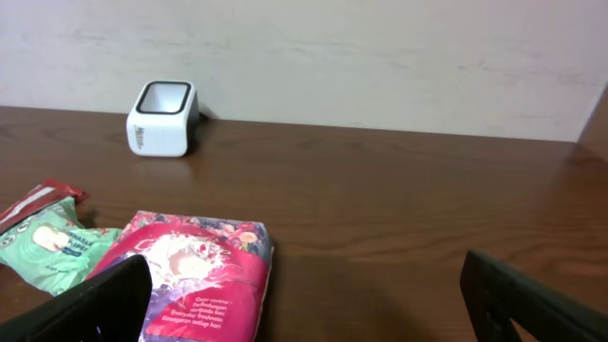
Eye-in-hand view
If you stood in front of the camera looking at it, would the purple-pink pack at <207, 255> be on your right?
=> yes
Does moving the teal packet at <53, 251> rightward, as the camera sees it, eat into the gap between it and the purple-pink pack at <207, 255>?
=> yes
